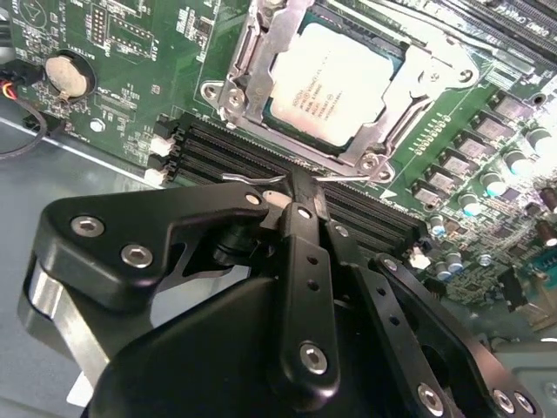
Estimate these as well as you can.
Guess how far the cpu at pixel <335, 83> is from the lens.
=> ~5.6 in
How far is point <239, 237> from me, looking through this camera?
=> ~4.4 in
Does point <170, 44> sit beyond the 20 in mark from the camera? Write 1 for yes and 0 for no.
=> 0
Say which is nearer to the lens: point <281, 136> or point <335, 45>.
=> point <335, 45>
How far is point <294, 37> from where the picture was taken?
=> ~5.3 in
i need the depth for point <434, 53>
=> ~5.3 in
